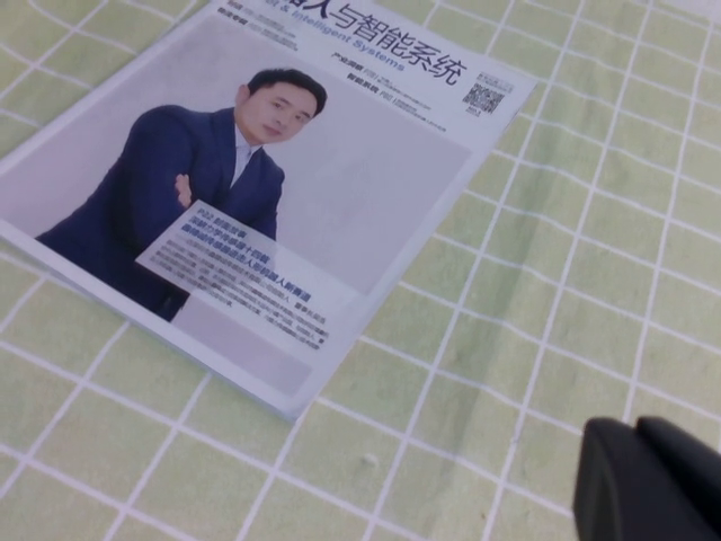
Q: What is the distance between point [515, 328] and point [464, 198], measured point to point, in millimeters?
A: 88 millimeters or so.
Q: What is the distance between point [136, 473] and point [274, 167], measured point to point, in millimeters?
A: 186 millimeters or so.
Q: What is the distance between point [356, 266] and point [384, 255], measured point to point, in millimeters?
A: 18 millimeters or so.
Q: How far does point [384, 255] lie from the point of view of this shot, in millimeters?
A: 373 millimeters from the camera.
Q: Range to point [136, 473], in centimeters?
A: Around 29.6 centimeters.
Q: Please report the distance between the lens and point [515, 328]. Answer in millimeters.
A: Approximately 360 millimeters.
